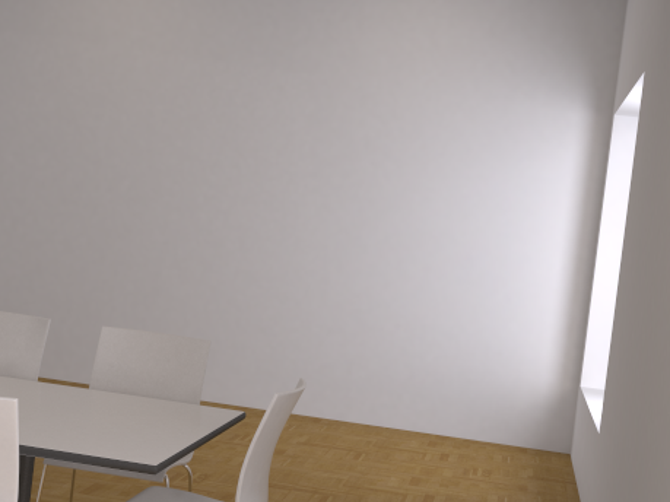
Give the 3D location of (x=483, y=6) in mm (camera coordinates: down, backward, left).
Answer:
(-1792, -9514, -1089)

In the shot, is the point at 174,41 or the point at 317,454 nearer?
the point at 317,454

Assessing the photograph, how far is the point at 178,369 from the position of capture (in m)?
5.33

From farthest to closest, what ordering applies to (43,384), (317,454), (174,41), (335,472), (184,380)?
(174,41), (317,454), (335,472), (184,380), (43,384)

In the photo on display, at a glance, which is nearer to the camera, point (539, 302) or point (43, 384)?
point (43, 384)

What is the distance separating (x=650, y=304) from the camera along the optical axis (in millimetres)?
5087

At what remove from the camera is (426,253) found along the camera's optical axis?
959 cm

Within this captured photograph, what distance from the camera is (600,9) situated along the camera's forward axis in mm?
9399

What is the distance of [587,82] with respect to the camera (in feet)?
30.9

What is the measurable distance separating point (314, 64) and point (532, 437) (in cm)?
319

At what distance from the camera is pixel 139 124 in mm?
9895

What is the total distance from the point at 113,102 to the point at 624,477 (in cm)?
585

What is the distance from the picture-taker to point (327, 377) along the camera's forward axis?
382 inches

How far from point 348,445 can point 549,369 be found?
1747 mm

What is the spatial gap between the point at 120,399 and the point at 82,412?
40 cm

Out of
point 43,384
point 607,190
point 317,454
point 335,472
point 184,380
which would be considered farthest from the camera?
point 607,190

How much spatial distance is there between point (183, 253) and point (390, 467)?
2706mm

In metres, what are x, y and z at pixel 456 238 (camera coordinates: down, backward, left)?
(-0.09, -9.55, -0.89)

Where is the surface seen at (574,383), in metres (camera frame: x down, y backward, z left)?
(0.96, -9.44, -1.73)

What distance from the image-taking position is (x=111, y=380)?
5.34m

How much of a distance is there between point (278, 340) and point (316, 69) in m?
2.06

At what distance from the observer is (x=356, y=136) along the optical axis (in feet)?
31.7
